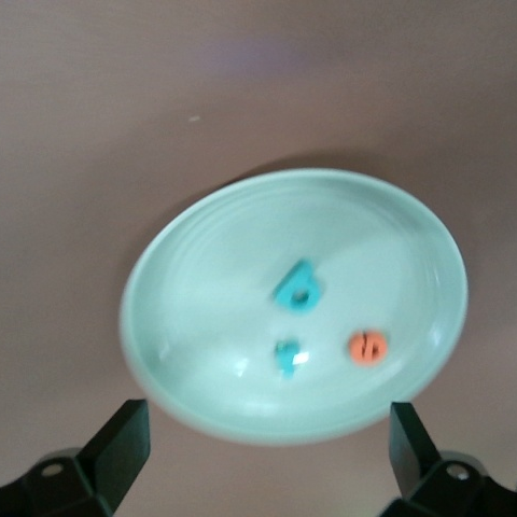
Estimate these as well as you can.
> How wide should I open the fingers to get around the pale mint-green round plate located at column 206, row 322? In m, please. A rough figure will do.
0.19 m
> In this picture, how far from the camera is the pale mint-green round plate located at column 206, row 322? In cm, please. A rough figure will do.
26 cm
